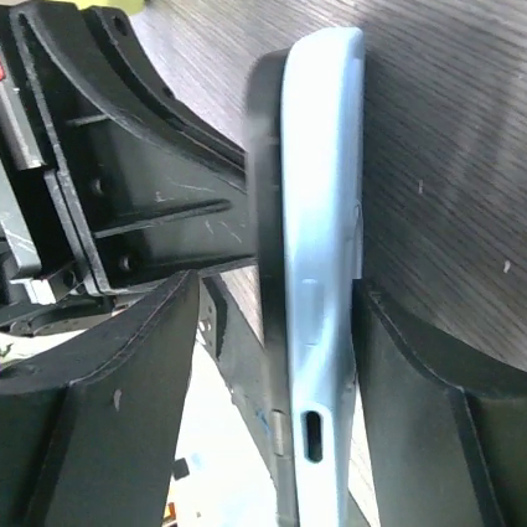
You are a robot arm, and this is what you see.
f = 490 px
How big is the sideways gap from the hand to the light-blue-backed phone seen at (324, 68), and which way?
Right: 1.2 cm.
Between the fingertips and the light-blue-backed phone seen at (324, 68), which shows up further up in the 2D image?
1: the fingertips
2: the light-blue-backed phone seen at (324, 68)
2
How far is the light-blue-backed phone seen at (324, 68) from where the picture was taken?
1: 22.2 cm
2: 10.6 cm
2
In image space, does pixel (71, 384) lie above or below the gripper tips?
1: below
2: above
1
